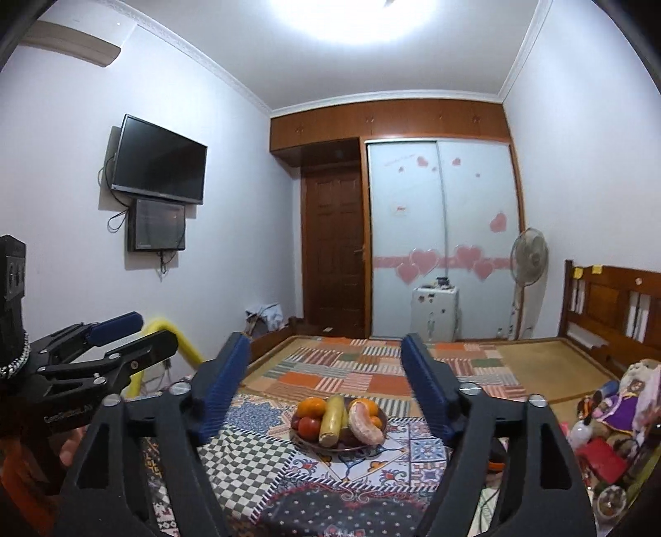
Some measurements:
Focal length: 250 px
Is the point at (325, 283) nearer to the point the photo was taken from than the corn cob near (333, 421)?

nope

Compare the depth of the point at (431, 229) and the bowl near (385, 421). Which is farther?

the point at (431, 229)

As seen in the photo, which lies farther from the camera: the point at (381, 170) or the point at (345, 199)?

the point at (345, 199)

